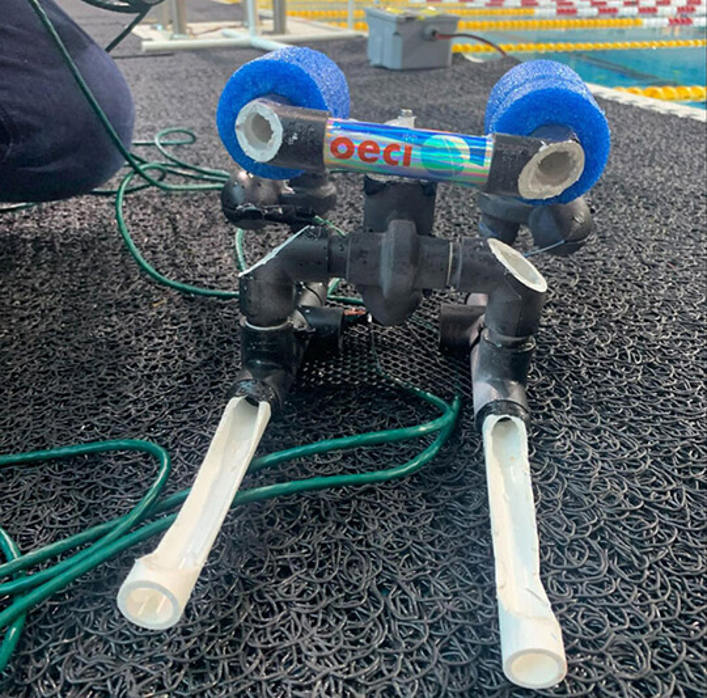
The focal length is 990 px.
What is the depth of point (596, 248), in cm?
177.1
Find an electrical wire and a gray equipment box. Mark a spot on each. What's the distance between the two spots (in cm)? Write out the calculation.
Electrical wire: at (470, 37), depth ≈ 291.9 cm
Gray equipment box: at (409, 38), depth ≈ 291.5 cm
Gap across the image ≈ 18.1 cm
Depth gap = 291.9 - 291.5 = 0.4 cm
Distance = √(gap across the image² + depth gap²) = √(18.1² + 0.4²) = 18.1 cm
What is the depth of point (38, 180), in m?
1.614
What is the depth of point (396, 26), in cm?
294.1
